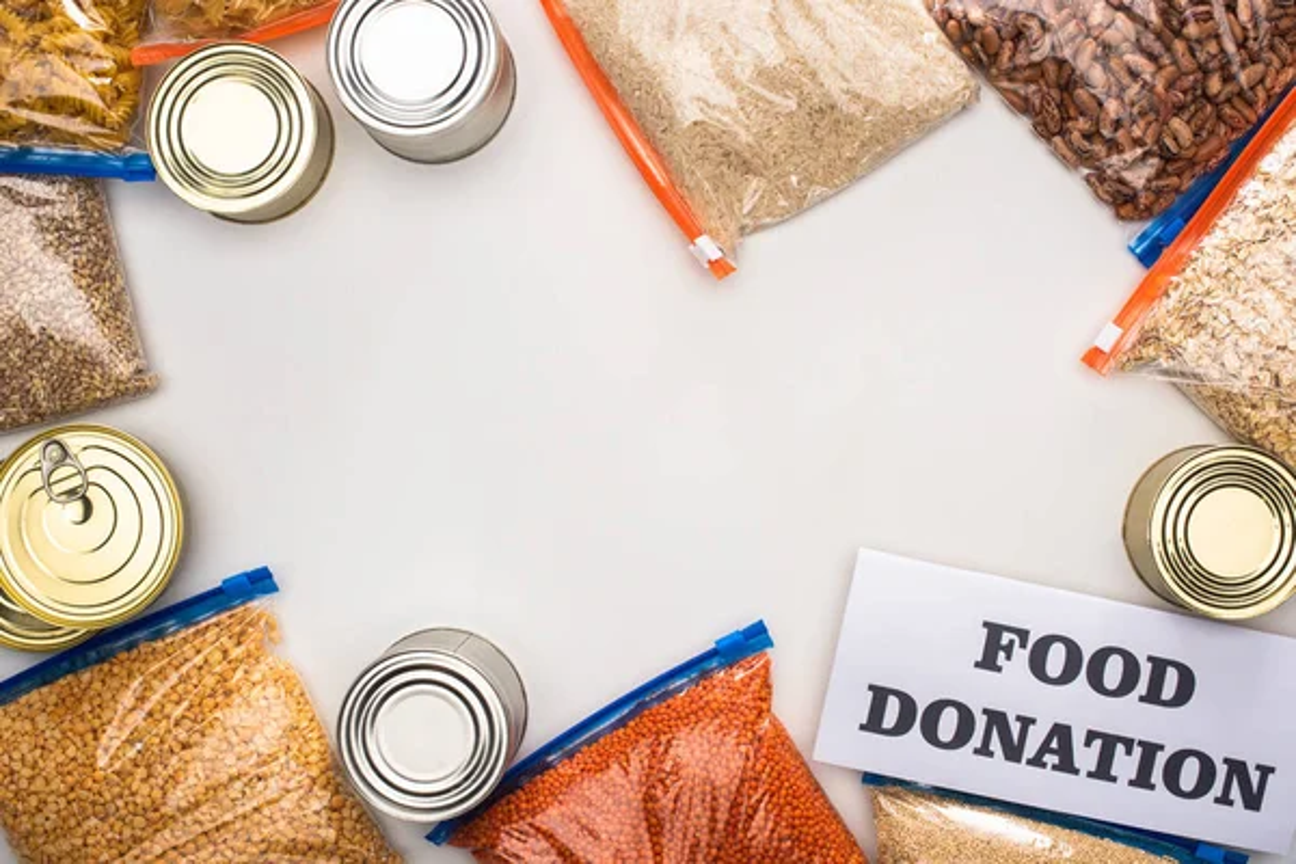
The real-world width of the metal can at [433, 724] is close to 7 cm.
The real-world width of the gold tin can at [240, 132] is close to 7 cm.
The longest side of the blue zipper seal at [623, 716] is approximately 18 cm.
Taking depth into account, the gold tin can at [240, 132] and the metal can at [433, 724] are 27 cm apart.
